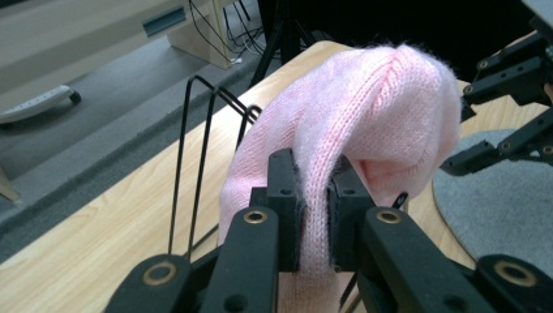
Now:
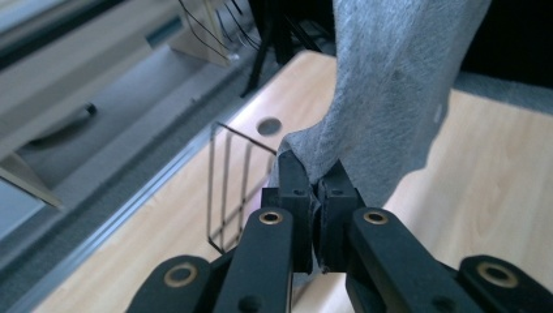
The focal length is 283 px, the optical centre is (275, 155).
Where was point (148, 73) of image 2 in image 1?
[143, 67]
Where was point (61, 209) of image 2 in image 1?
[18, 204]
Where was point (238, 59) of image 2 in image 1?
[240, 62]
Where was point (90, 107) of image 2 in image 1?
[73, 95]
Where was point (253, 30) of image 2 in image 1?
[260, 36]
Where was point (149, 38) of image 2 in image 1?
[146, 24]
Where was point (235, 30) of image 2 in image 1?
[241, 34]
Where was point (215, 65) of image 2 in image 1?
[216, 66]
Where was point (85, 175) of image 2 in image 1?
[54, 168]
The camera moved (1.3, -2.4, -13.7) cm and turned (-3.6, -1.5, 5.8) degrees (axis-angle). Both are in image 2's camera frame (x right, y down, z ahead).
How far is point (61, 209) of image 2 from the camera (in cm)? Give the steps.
Same point in image 1: (18, 204)
Lens distortion: small
Without the rotation = (18, 204) rotated by (3.6, 1.5, -5.8) degrees = (39, 209)
Shift in x = 39 - 61 = -22 px
Pixels from centre = 39 - 275 = -236 px
Depth = (focal length * move right - pixels from centre * move ahead) / shift = (283 * 1.3 - (-236) * (-13.7)) / (-22) = (367.9 - 3233.2) / (-22) = -2865.3 / (-22) = 130.2 cm
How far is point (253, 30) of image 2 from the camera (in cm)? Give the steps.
Same point in image 1: (260, 36)
Lens distortion: small
Without the rotation = (260, 36) rotated by (3.6, 1.5, -5.8) degrees = (254, 17)
Shift in y = 17 - 30 = -13 px
Pixels from centre = 17 - 155 = -138 px
Depth = (focal length * move down - pixels from centre * move ahead) / shift = (283 * (-2.4) - (-138) * (-13.7)) / (-13) = (-679.2 - 1890.6) / (-13) = -2569.8 / (-13) = 197.7 cm
